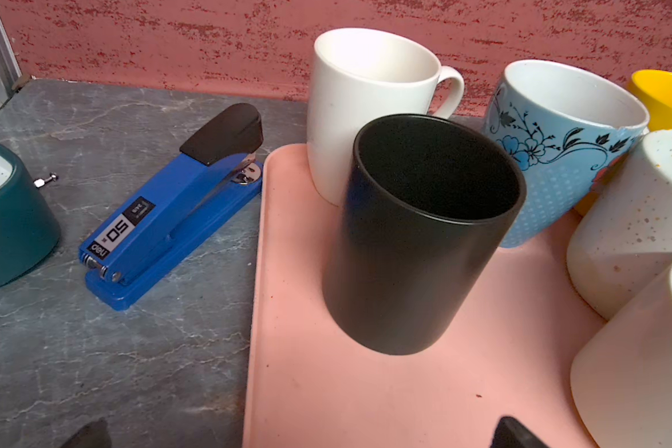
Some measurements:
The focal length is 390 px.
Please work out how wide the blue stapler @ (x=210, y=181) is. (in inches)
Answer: roughly 2.0 inches
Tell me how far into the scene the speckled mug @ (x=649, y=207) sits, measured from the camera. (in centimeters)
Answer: roughly 20.5 centimeters
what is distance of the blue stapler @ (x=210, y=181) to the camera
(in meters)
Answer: roughly 0.253 meters
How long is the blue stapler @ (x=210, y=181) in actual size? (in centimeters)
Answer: roughly 14.5 centimeters
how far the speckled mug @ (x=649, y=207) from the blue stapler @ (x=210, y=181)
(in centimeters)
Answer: roughly 24.9 centimeters
